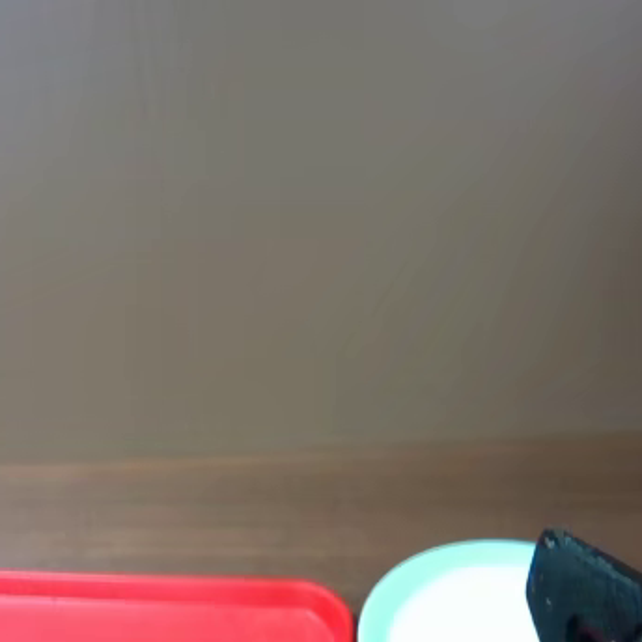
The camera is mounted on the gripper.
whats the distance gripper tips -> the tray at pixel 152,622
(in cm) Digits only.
39.9

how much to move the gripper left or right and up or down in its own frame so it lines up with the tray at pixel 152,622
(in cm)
6.6 left; 30.8 down

